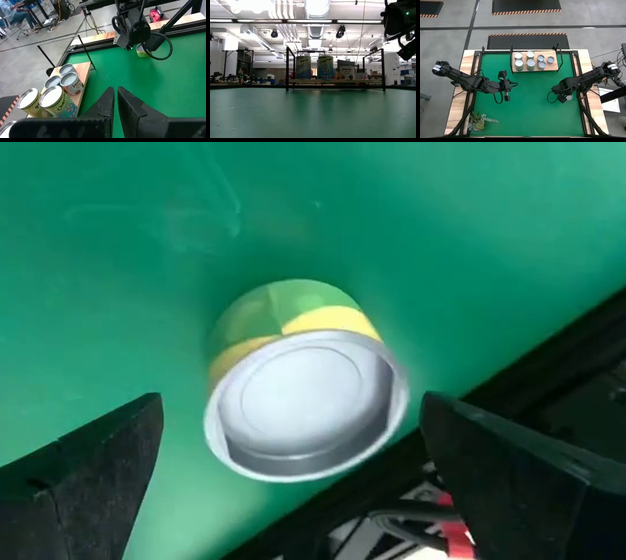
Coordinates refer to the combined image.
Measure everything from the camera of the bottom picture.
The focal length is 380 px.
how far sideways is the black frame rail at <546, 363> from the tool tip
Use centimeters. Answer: Close to 10.7 cm to the right.
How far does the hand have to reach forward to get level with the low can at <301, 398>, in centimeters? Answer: 1.3 cm ahead.
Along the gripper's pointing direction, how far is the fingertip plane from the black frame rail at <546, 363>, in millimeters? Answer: About 50 mm along the axis.
